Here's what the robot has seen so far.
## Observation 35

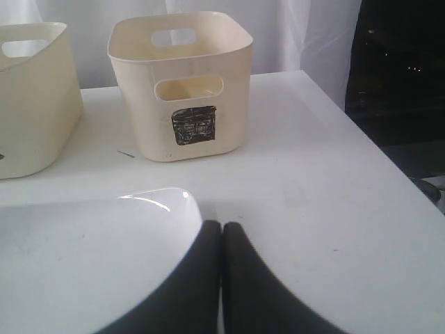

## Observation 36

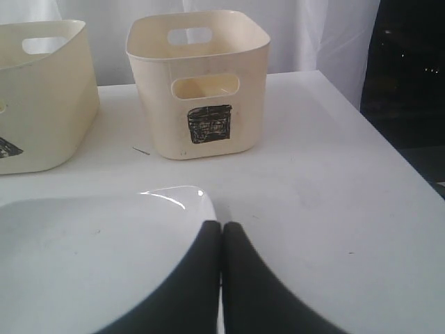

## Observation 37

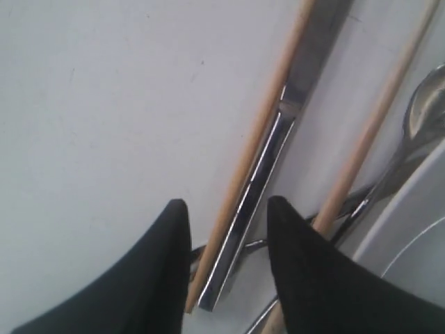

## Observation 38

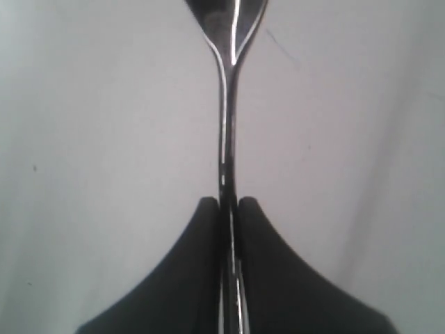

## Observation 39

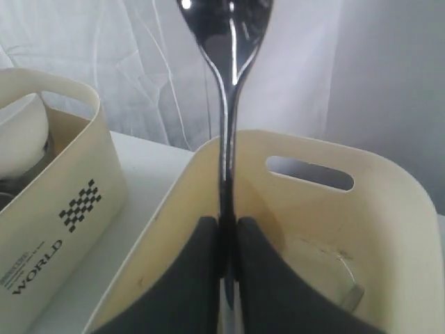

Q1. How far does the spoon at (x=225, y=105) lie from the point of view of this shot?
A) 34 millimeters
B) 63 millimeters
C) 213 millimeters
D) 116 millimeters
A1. D) 116 millimeters

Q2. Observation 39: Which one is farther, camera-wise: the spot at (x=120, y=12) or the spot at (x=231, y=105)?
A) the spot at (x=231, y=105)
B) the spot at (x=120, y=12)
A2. B) the spot at (x=120, y=12)

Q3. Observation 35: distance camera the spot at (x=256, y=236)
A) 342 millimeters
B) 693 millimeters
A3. A) 342 millimeters

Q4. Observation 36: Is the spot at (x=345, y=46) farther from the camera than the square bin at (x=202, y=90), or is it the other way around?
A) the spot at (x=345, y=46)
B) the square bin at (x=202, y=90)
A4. A) the spot at (x=345, y=46)

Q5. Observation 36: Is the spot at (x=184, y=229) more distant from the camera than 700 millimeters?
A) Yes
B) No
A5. B) No

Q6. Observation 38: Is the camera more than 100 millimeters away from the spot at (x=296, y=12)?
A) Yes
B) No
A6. A) Yes

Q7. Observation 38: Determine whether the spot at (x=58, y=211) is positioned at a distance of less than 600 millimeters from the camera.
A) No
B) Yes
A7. B) Yes

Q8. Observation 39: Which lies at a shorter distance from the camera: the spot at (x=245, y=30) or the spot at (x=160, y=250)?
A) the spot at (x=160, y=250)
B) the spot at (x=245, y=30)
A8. B) the spot at (x=245, y=30)

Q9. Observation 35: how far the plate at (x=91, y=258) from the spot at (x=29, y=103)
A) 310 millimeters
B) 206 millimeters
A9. B) 206 millimeters

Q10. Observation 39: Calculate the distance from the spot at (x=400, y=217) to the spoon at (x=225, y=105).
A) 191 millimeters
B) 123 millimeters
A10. A) 191 millimeters

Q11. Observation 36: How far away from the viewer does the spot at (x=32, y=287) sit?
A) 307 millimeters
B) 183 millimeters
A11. A) 307 millimeters

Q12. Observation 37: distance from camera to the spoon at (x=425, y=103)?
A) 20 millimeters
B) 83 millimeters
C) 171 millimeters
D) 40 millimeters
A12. C) 171 millimeters

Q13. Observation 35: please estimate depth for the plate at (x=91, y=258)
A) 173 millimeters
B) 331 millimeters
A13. B) 331 millimeters

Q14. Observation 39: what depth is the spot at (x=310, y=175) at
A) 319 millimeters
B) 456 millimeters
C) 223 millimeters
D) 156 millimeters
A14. B) 456 millimeters

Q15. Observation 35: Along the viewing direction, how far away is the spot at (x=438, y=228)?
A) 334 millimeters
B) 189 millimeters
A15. A) 334 millimeters

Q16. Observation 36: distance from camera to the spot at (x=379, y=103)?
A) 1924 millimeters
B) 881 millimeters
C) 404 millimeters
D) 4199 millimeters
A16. A) 1924 millimeters

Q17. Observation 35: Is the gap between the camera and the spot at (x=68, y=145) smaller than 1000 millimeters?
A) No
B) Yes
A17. B) Yes

